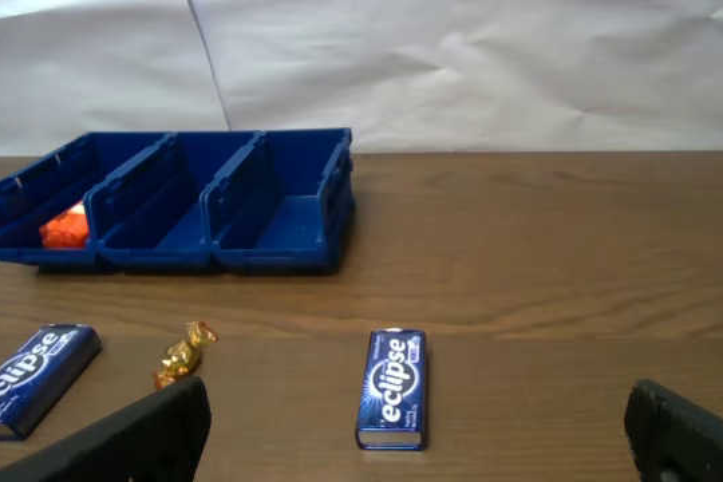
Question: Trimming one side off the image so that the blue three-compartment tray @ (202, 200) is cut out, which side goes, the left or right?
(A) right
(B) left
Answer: B

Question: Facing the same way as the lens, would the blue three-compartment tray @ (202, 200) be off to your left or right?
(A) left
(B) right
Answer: A

